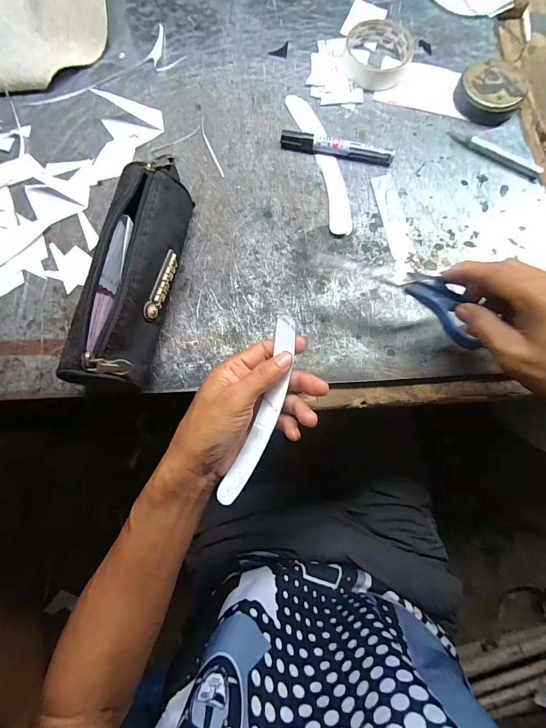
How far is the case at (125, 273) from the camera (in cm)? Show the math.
Opposite edges: (164, 157), (105, 386)
Real span across the view ≈ 22.6 cm
Span in pixels = √((164 - 105)² + (386 - 157)²) = 236 px
Focal length ≈ 340 px
Distance = focal length · real span / span in pixels = 340 · 22.6 / 236 = 32.6 cm
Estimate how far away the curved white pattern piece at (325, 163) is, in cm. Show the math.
Opposite edges: (298, 96), (348, 235)
Real span across the view ≈ 17.4 cm
Span in pixels = √((348 - 298)² + (235 - 96)²) = 148 px
Distance = focal length · real span / span in pixels = 340 · 17.4 / 148 = 40.0 cm
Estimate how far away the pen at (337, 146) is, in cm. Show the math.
Opposite edges: (280, 138), (393, 158)
Real span across the view ≈ 13.4 cm
Span in pixels = √((393 - 280)² + (158 - 138)²) = 115 px
Distance = focal length · real span / span in pixels = 340 · 13.4 / 115 = 39.6 cm
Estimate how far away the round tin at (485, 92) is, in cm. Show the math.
Opposite edges: (453, 92), (526, 92)
Real span across the view ≈ 8.8 cm
Span in pixels = 526 - 453 = 73 px
Distance = focal length · real span / span in pixels = 340 · 8.8 / 73 = 41.0 cm
